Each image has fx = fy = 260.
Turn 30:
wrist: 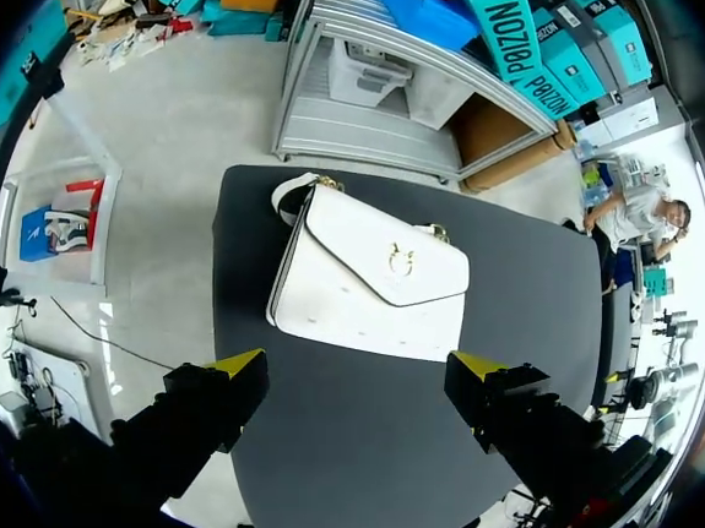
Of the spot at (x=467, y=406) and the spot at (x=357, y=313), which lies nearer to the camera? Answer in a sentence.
It looks like the spot at (x=467, y=406) is nearer.
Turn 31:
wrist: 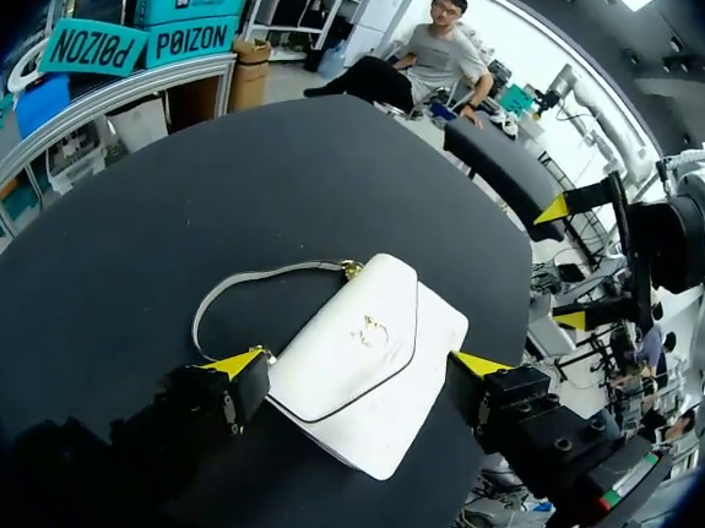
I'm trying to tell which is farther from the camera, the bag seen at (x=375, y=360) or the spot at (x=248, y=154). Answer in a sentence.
The spot at (x=248, y=154) is further away.
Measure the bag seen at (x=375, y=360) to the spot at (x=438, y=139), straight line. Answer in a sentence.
It's about 328.8 cm.
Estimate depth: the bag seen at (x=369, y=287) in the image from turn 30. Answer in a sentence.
That's 22.2 cm.
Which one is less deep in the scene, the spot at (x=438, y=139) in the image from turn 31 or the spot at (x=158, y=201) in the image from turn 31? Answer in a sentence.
That would be the spot at (x=158, y=201) in the image from turn 31.
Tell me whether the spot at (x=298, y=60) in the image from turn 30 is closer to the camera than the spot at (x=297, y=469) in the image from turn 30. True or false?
False
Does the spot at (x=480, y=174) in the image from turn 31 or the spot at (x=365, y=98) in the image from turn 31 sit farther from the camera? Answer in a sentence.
I'd go with the spot at (x=365, y=98) in the image from turn 31.
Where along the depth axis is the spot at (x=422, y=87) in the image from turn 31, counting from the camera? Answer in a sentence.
That's 125.0 cm.
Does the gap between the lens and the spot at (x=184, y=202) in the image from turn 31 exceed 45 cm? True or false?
False
